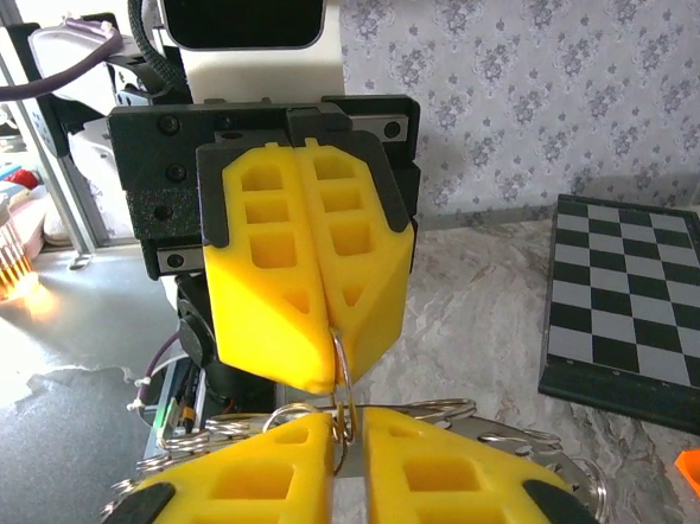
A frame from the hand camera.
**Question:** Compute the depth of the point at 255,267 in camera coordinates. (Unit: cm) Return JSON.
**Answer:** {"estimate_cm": 10.1}

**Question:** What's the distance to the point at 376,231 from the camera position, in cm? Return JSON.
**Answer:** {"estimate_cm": 11.2}

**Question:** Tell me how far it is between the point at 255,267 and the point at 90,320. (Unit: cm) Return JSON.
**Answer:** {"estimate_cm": 55.8}

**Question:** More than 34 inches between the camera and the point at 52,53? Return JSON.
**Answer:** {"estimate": false}

